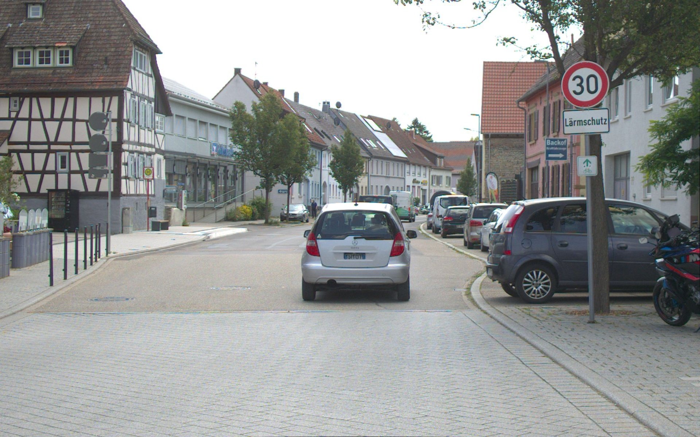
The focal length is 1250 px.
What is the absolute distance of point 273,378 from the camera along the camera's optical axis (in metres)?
11.2

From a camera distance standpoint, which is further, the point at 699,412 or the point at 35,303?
the point at 35,303

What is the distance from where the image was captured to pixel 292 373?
38.4ft

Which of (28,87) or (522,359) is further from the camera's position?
(28,87)

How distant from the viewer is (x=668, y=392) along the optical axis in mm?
10127

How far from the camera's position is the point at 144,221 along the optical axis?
56.9 metres

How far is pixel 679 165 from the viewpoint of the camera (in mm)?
33078

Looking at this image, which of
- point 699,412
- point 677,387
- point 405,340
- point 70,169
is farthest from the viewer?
point 70,169

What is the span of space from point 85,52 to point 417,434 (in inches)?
2026

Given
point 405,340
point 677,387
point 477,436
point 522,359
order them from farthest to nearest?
point 405,340
point 522,359
point 677,387
point 477,436

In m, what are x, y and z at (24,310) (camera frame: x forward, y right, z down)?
(18.56, -4.80, 1.42)

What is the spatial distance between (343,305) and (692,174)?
16.3m

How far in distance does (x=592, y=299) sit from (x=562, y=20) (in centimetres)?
516

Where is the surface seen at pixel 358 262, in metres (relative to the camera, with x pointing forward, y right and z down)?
(19.43, 0.17, 0.74)

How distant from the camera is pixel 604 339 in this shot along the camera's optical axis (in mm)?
14037

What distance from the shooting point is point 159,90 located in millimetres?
61493

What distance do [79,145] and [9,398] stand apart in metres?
48.2

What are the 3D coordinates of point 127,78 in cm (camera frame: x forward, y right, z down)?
(5636, -996, -610)

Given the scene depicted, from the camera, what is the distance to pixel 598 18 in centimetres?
1594

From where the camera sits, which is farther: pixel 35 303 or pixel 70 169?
pixel 70 169

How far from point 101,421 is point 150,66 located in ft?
170

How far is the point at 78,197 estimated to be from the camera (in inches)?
2203

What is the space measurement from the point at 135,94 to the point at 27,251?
27.9 m
